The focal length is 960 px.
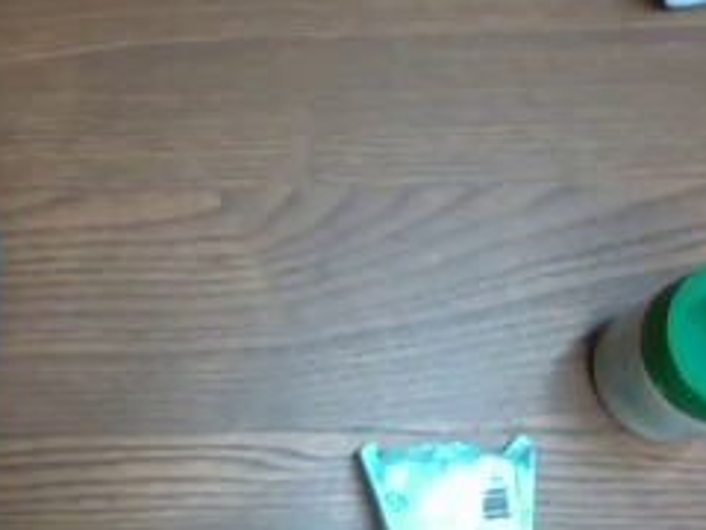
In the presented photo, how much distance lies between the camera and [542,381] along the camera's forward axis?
1.596 feet

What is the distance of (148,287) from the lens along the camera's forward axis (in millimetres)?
472

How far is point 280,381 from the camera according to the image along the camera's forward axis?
0.469m

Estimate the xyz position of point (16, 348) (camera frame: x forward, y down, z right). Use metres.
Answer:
(0.454, 0.041, -0.165)

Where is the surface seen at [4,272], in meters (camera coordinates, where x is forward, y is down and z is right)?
(0.463, 0.004, -0.175)

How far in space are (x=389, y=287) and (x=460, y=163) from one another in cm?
7.8

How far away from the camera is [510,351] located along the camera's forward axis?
488 millimetres

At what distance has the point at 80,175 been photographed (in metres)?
0.483

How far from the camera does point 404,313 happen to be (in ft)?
1.596

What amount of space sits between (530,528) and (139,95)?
287mm

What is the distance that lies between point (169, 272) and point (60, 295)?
2.18 inches

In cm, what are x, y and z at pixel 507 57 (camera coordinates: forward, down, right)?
(53.4, -11.5, 8.3)

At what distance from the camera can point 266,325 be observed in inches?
18.70

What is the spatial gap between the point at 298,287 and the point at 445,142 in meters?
0.112

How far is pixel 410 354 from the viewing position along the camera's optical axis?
481 mm

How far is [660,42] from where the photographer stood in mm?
548

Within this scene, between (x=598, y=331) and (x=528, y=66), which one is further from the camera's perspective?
(x=528, y=66)

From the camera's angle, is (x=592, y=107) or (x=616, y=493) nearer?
(x=616, y=493)

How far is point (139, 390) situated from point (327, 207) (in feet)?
0.436

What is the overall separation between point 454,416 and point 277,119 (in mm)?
176

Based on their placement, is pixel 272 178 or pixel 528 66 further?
pixel 528 66
